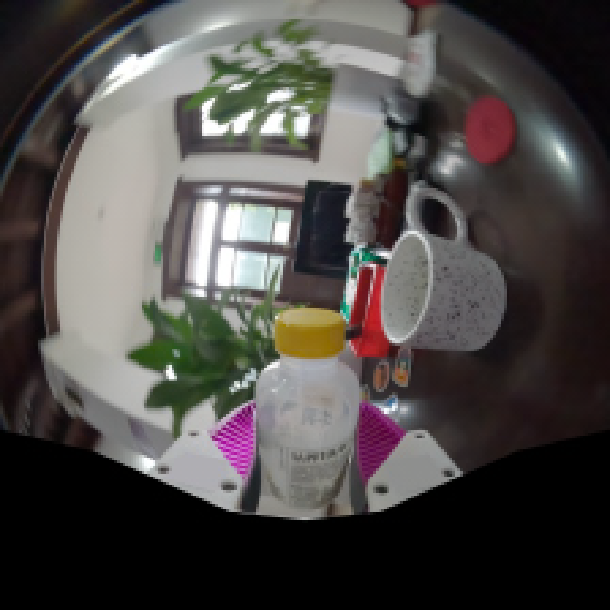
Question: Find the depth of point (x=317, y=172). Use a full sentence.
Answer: Measured from the camera, point (x=317, y=172) is 4.3 meters away.

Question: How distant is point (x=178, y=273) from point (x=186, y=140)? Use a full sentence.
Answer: Between point (x=186, y=140) and point (x=178, y=273), the distance is 2.9 meters.

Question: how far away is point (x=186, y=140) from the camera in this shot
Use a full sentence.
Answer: Relative to the camera, point (x=186, y=140) sits at a depth of 3.6 meters.

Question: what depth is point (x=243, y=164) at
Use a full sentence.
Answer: The camera depth at point (x=243, y=164) is 4.1 meters.

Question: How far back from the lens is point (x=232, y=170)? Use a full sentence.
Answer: Point (x=232, y=170) sits 4.1 meters from the camera.

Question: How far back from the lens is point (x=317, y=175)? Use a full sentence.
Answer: The distance between the lens and point (x=317, y=175) is 4.3 meters.

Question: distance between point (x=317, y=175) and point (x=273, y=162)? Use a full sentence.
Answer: The distance separating point (x=317, y=175) and point (x=273, y=162) is roughly 0.9 meters.

